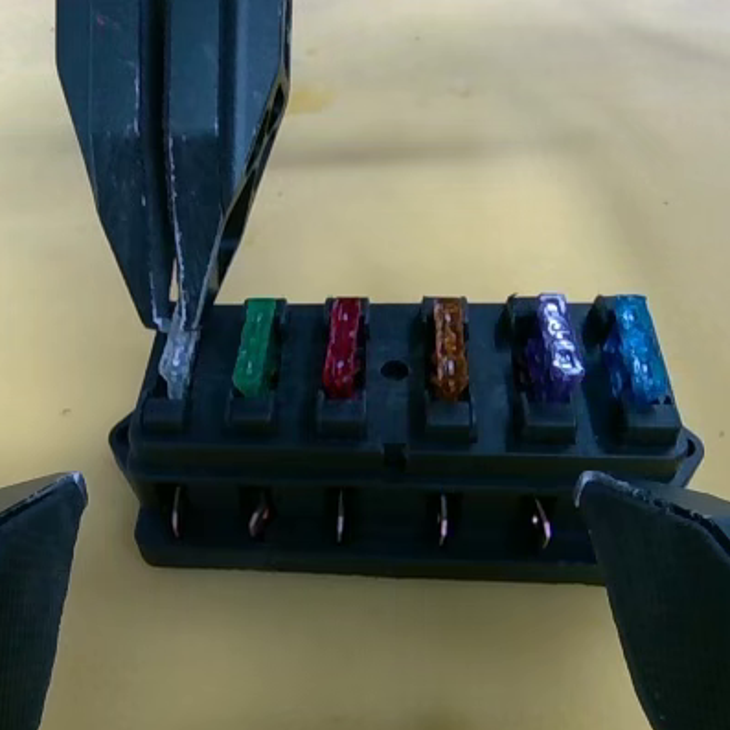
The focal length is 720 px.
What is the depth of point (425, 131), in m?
0.216
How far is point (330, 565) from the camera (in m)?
0.132
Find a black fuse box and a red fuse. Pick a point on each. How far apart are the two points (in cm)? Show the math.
Black fuse box: at (383, 482), depth ≈ 12.1 cm
Red fuse: at (342, 357), depth ≈ 12.4 cm
Offset across the image ≈ 2.2 cm
Depth offset = 12.4 − 12.1 = 0.3 cm
Total distance = √(offset across the image² + depth offset²) = √(2.2² + 0.3²) = 2.2 cm
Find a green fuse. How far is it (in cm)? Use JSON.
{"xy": [256, 359], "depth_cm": 12.4}
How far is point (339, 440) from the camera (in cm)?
12.0
